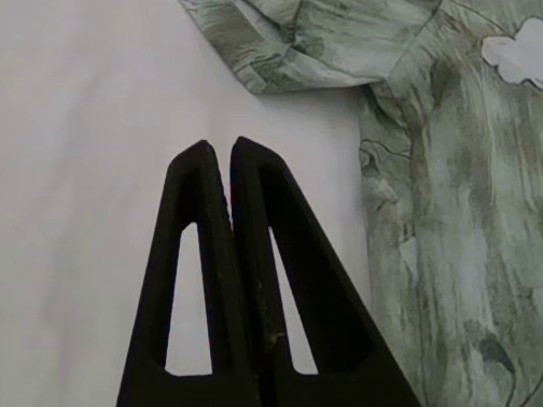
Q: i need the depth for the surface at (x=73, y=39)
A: Seen from the camera, the surface at (x=73, y=39) lies at a depth of 34.4cm.
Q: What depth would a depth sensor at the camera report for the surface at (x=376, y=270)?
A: The camera is separated from the surface at (x=376, y=270) by 28.6cm.
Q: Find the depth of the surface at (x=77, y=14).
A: Looking through the camera, the surface at (x=77, y=14) is about 35.3cm away.
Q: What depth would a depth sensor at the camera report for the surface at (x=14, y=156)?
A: The camera is separated from the surface at (x=14, y=156) by 30.9cm.
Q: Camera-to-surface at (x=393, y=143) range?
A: The distance between the lens and the surface at (x=393, y=143) is 32.1cm.
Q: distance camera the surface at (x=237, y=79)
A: From the look of it, the surface at (x=237, y=79) is 34.1cm from the camera.
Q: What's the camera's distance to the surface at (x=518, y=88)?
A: The distance between the camera and the surface at (x=518, y=88) comes out to 33.7cm.
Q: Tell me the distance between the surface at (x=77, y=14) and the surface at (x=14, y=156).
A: Measured in 3D, the distance from the surface at (x=77, y=14) to the surface at (x=14, y=156) is 9.1cm.
